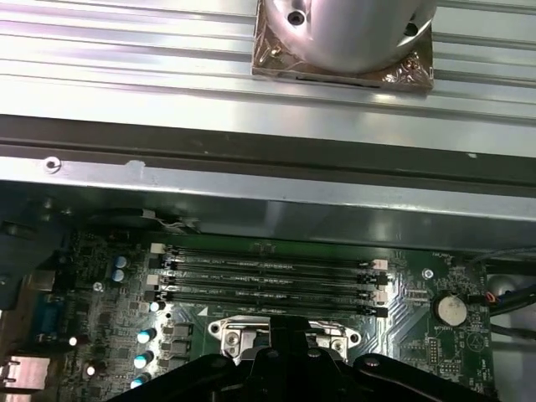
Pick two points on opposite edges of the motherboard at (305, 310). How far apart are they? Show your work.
Actual size ≈ 30.4 cm
Opposite edges: (36, 316), (488, 307)
Size in the image = √((488 − 36)² + (316 − 307)²) = 452 px
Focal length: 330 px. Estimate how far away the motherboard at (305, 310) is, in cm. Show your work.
Depth = focal length × actual size / size in the image = 330 × 30.4 / 452 = 22.2 cm
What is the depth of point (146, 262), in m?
0.230
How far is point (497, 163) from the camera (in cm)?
9.4
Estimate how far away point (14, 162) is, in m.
0.090
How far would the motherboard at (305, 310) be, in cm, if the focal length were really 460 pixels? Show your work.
Depth = focal length × actual size / size in the image = 460 × 30.4 / 452 = 30.9 cm
